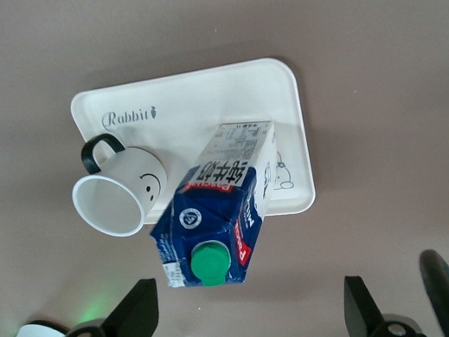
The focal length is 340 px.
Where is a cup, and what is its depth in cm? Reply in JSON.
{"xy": [113, 198], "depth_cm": 45.8}
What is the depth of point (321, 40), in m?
0.368
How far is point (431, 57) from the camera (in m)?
0.361
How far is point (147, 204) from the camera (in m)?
0.422
